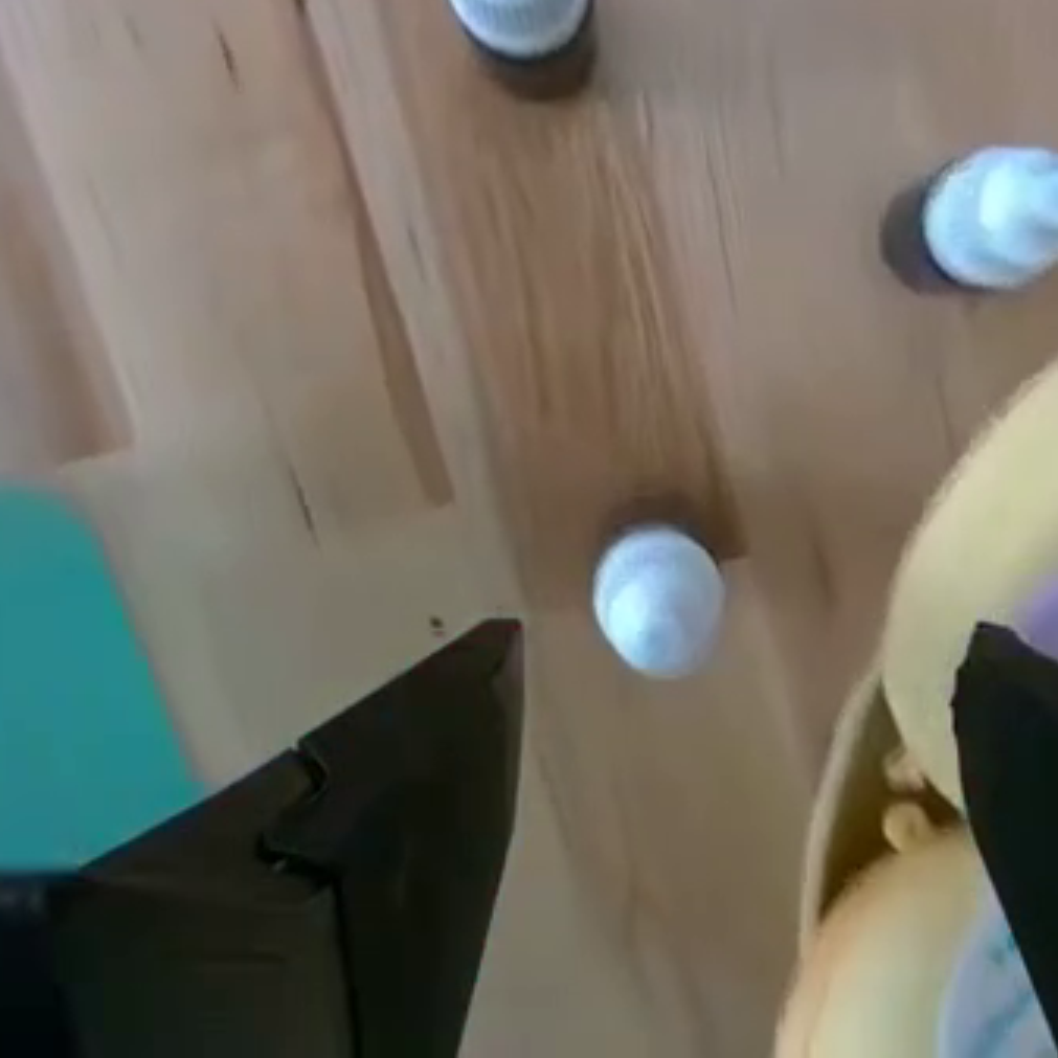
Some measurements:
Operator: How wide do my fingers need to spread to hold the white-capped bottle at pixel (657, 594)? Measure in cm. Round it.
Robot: Around 2 cm.
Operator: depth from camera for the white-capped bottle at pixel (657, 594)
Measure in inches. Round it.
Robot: Around 5 in.
